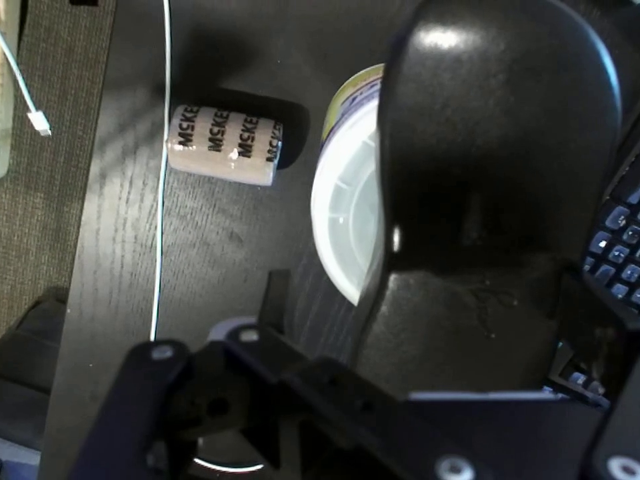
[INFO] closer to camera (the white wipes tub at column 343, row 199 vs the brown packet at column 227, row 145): white wipes tub
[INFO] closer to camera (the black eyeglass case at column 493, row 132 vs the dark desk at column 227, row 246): black eyeglass case
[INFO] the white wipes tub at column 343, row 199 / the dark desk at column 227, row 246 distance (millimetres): 267
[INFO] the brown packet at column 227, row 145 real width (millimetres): 50
